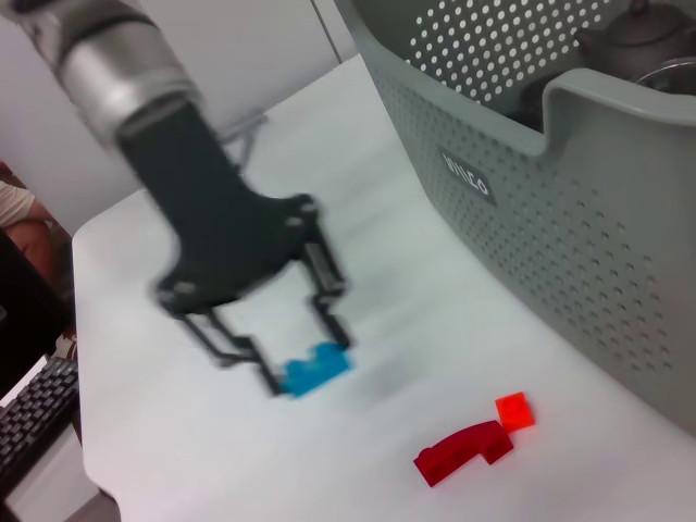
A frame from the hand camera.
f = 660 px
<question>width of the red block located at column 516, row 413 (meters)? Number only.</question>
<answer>0.016</answer>
